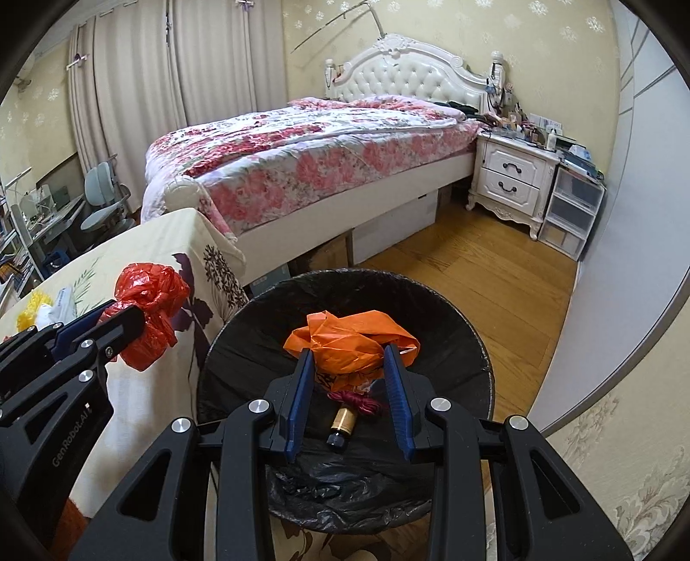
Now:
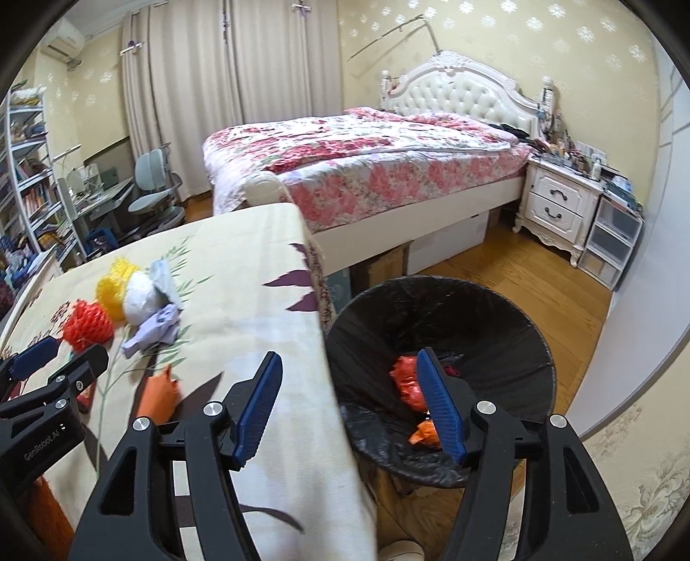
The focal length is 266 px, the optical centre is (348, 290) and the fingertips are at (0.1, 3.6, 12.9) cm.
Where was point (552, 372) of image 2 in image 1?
[488, 378]
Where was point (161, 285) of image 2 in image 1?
[55, 316]
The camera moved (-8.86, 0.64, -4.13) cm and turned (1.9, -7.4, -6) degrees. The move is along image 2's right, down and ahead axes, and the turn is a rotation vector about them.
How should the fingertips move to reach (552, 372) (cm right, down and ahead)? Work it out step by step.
Same point in image 1: (488, 378)
Lens distortion: too large to triangulate
Estimated depth ≈ 21.9 cm
Right of the camera ≈ 22.6 cm
Down from the camera ≈ 9.0 cm
Offset = (right, down, depth) − fingertips = (22.6, 9.0, 21.9) − (0.1, 3.6, 12.9) = (22.5, 5.4, 9.0) cm
Between the fingers? no
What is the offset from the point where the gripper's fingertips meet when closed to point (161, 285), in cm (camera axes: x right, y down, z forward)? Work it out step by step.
Same point in image 1: (55, 316)
Lens distortion: too large to triangulate
Estimated depth ≈ 21.4 cm
Right of the camera ≈ -18.5 cm
Down from the camera ≈ -0.5 cm
Offset = (right, down, depth) − fingertips = (-18.5, -0.5, 21.4) − (0.1, 3.6, 12.9) = (-18.6, -4.1, 8.5) cm
Between the fingers? no
